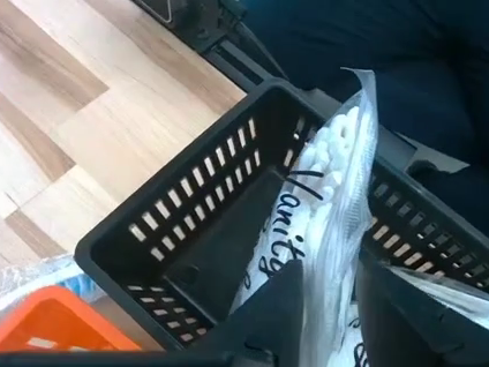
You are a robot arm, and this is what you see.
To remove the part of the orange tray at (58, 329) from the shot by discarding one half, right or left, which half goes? left
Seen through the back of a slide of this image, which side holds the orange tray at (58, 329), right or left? right
